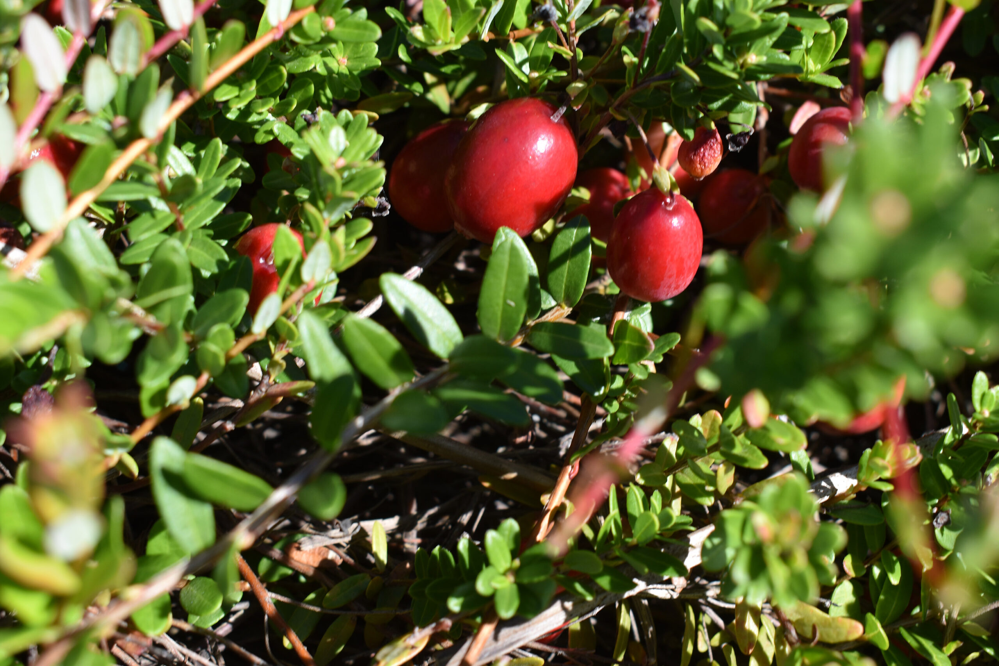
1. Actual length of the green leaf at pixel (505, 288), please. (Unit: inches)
0.5 inches.
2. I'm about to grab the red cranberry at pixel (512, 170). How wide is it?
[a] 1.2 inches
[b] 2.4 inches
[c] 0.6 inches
[c] 0.6 inches
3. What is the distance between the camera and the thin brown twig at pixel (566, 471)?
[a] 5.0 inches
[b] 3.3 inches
[a] 5.0 inches
